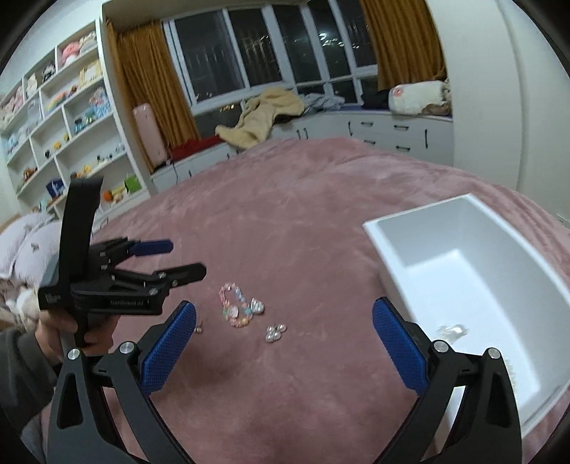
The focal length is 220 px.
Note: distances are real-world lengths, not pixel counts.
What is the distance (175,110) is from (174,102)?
8.2cm

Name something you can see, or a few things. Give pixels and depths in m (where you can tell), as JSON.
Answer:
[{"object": "pillow", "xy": [25, 246]}, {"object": "small earring", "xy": [200, 328]}, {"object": "bracelet", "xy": [240, 308]}, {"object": "box", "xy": [470, 285], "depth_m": 0.223}]

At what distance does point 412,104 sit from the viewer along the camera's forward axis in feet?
3.55

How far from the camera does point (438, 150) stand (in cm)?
111.7

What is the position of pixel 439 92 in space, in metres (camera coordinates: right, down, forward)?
(0.953, -0.893, 0.875)

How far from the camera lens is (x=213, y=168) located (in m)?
1.14

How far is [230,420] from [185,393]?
3.13 inches

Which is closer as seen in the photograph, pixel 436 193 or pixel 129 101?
pixel 436 193

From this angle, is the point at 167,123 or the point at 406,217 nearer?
the point at 406,217

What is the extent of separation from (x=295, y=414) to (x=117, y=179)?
63.35 inches

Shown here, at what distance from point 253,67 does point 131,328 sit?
2.68 metres

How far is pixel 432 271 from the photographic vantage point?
0.27m

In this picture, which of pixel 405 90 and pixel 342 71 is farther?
pixel 342 71

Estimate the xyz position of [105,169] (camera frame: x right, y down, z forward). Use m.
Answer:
(-1.210, -0.456, 1.044)

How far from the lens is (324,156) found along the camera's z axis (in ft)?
2.28

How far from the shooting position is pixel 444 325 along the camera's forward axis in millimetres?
200

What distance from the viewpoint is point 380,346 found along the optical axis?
8.24 inches

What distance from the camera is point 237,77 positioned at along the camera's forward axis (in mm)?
1922
